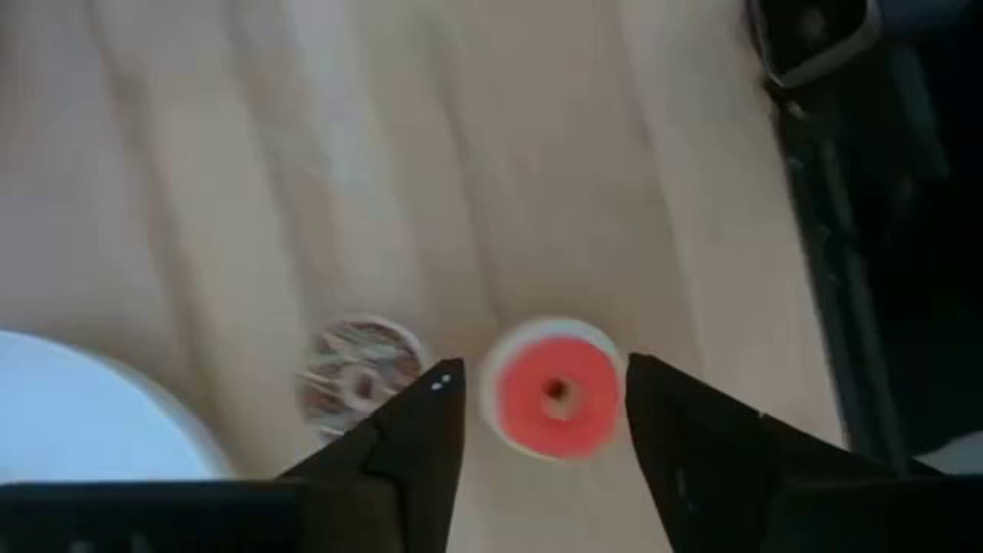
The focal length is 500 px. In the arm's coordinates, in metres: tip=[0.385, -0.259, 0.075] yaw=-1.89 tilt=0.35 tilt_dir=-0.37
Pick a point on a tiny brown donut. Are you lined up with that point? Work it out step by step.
Tiny brown donut: at (357, 369)
Going straight down, the gripper lands at: (522, 336)
Gap right in the picture ≈ -0.058 m
Gap up in the picture ≈ -0.012 m
Picture right, in the arm's axes = (cos(yaw), sin(yaw)) = (cos(-1.89), sin(-1.89)) = (-0.314, -0.949)
Picture up, in the arm's axes = (-sin(yaw), cos(yaw)) = (0.949, -0.314)
Move = gap right · picture right + gap up · picture up = -0.058 · (-0.314, -0.949) + (-0.012) · (0.949, -0.314) = (0.007, 0.059) m
New position = tip + move = (0.385, -0.259) + (0.007, 0.059) = (0.392, -0.200) m
Distance to move = √(0.007² + 0.059²) = 0.059 m
Lined up (within 0.02 m)? 0.059 ≥ 0.02, so no
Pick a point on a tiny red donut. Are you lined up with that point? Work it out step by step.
Tiny red donut: at (553, 406)
Going straight down, the gripper lands at: (522, 336)
Gap right in the picture ≈ 0.010 m
Gap up in the picture ≈ -0.023 m
Picture right, in the arm's axes = (cos(yaw), sin(yaw)) = (cos(-1.89), sin(-1.89)) = (-0.314, -0.949)
Picture up, in the arm's axes = (-sin(yaw), cos(yaw)) = (0.949, -0.314)
Move = gap right · picture right + gap up · picture up = 0.010 · (-0.314, -0.949) + (-0.023) · (0.949, -0.314) = (-0.025, -0.002) m
New position = tip + move = (0.385, -0.259) + (-0.025, -0.002) = (0.360, -0.261) m
Distance to move = √((-0.025)² + (-0.002)²) = 0.025 m
Lined up (within 0.02 m)? 0.025 ≥ 0.02, so no
